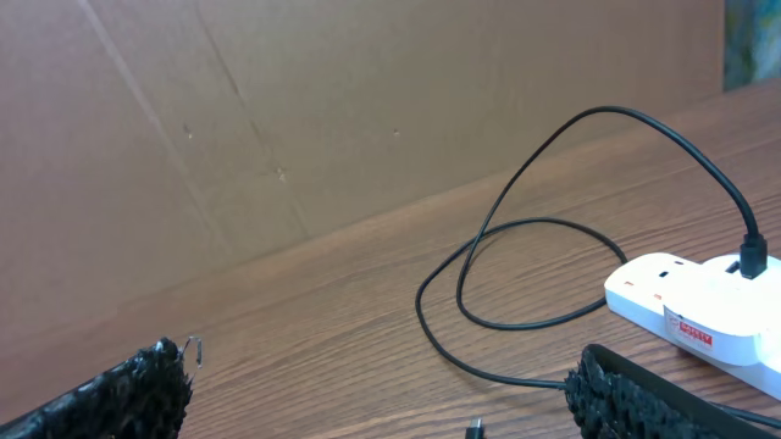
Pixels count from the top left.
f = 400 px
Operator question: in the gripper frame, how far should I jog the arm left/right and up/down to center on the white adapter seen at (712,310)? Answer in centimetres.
It's 18.5 cm to the right and 7.0 cm down in the gripper's frame.

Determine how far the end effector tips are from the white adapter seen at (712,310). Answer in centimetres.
The gap is 22.8 cm.

